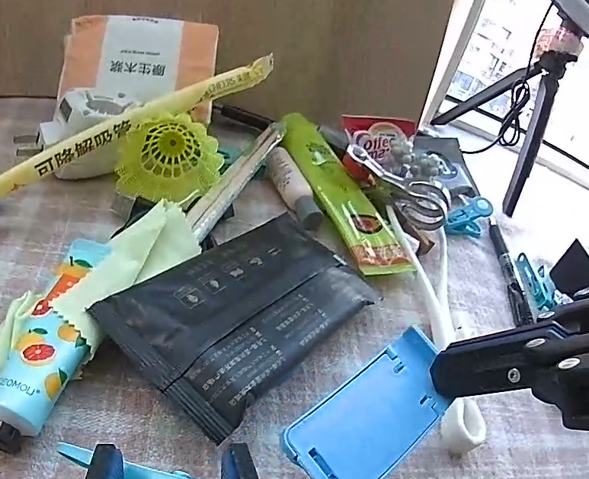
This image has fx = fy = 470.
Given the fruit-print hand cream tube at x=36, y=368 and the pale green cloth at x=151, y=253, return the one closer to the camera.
the fruit-print hand cream tube

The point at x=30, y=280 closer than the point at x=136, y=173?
yes

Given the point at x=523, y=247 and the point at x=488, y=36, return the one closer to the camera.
the point at x=523, y=247

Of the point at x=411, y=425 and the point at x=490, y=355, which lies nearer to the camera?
the point at x=490, y=355

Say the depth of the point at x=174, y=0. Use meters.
0.336 meters

